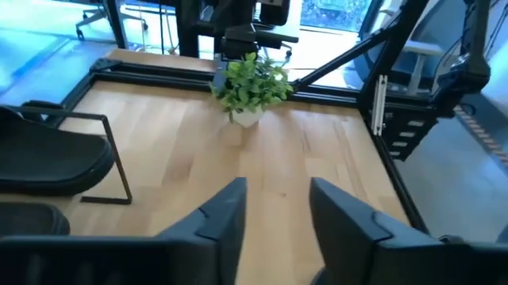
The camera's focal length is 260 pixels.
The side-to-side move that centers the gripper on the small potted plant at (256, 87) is 1.1 centimeters left.
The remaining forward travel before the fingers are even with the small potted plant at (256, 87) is 43.6 centimeters.
